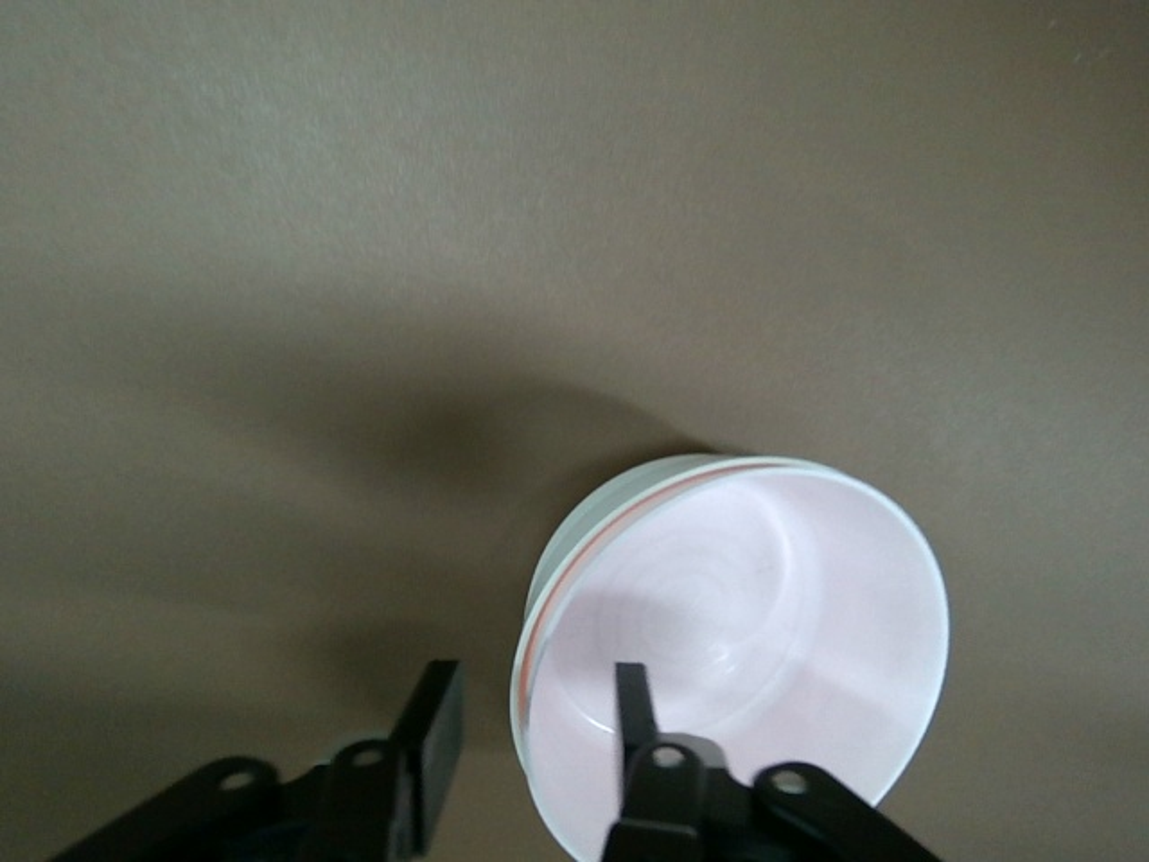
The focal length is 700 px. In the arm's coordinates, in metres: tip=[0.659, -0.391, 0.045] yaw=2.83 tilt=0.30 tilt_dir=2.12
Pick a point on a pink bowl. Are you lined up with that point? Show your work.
Pink bowl: at (745, 656)
Where the gripper would land: (533, 692)
Gap right in the image ≈ 0.076 m
Gap up in the image ≈ -0.028 m (measured parallel to the ground, though from here the point appears above the landing spot)
Image right, in the arm's axes = (cos(yaw), sin(yaw)) = (cos(2.83), sin(2.83)) = (-0.952, 0.307)
Image up, in the arm's axes = (-sin(yaw), cos(yaw)) = (-0.307, -0.952)
Move = gap right * image right + gap up * image up = 0.076 * (-0.952, 0.307) + (-0.028) * (-0.307, -0.952) = (-0.064, 0.050) m
Target = tip + move = (0.659, -0.391) + (-0.064, 0.050) = (0.595, -0.341) m
Length of the move = sqrt((-0.064)^2 + 0.050^2) = 0.081 m
Lined up (within 0.02 m)? 0.081 >= 0.02, so no
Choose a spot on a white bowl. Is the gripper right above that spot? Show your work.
White bowl: at (593, 528)
Where the gripper would land: (533, 692)
Gap right in the image ≈ 0.019 m
Gap up in the image ≈ 0.036 m
Image right, in the arm's axes = (cos(yaw), sin(yaw)) = (cos(2.83), sin(2.83)) = (-0.952, 0.307)
Image up, in the arm's axes = (-sin(yaw), cos(yaw)) = (-0.307, -0.952)
Move = gap right * image right + gap up * image up = 0.019 * (-0.952, 0.307) + 0.036 * (-0.307, -0.952) = (-0.029, -0.028) m
Target = tip + move = (0.659, -0.391) + (-0.029, -0.028) = (0.630, -0.419) m
Length of the move = sqrt((-0.029)^2 + (-0.028)^2) = 0.040 m
Lined up (within 0.02 m)? 0.040 >= 0.02, so no
